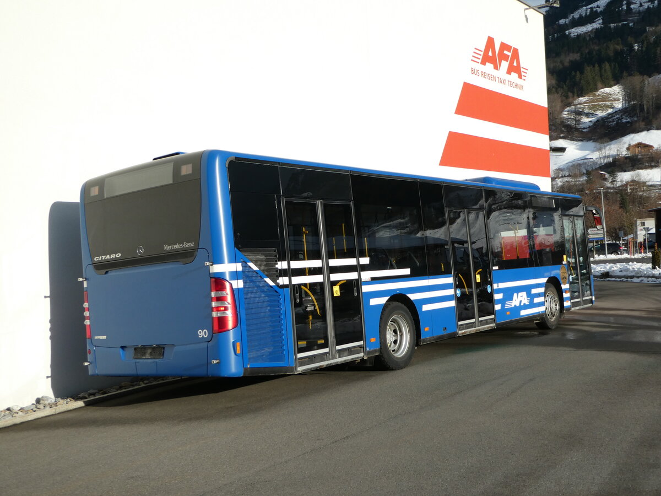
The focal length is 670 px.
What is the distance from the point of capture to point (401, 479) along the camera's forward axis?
4785mm

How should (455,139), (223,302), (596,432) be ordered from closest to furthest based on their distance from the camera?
1. (596,432)
2. (223,302)
3. (455,139)

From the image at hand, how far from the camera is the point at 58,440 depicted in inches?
274

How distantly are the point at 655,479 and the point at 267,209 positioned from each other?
4958 mm

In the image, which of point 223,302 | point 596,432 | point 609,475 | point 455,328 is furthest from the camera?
point 455,328

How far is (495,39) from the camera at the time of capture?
22.5 m

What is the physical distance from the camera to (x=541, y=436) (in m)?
5.80

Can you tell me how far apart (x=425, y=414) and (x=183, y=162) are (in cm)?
390

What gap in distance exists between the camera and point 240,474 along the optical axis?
5.11 m

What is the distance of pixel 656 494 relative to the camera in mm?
4320

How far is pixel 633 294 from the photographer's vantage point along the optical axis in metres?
24.6

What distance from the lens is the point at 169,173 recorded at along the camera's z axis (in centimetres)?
782

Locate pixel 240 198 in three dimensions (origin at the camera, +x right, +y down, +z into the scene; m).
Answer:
(-1.04, -0.57, 7.68)

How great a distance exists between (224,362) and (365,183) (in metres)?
3.64

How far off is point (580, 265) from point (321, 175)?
9.39 meters

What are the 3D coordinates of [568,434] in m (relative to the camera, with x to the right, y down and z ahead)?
(2.08, 1.63, 5.82)

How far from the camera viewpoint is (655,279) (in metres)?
33.3

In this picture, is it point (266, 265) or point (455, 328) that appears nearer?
point (266, 265)

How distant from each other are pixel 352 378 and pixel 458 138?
12291 millimetres

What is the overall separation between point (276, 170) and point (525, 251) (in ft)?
23.9

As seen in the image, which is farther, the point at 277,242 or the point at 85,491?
the point at 277,242

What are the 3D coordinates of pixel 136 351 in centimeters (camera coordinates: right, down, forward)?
(-234, 125, 806)

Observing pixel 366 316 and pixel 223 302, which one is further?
pixel 366 316
